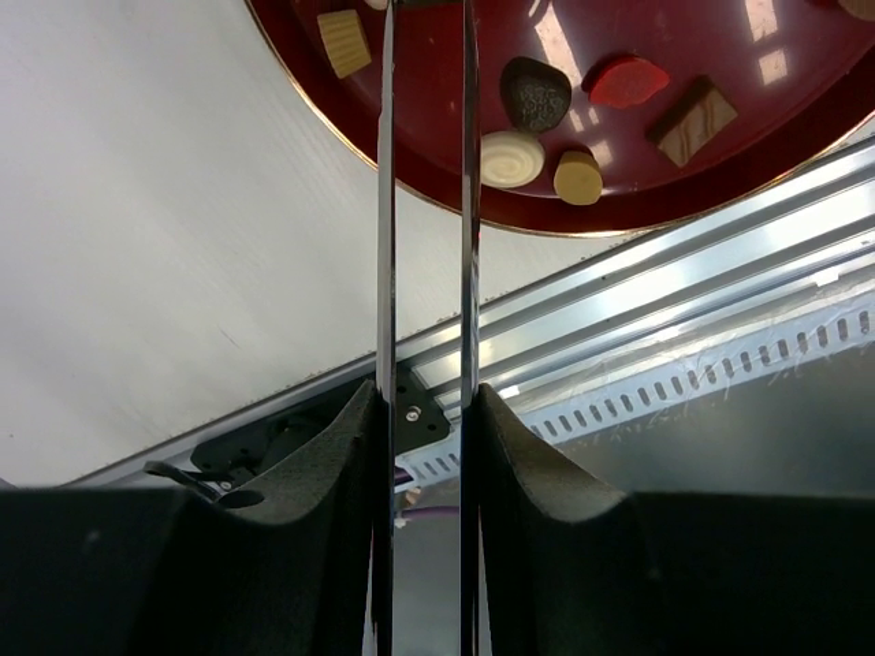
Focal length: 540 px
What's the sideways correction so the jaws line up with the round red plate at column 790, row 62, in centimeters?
right 16.1 centimeters

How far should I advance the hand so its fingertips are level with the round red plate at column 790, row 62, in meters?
around 0.159 meters

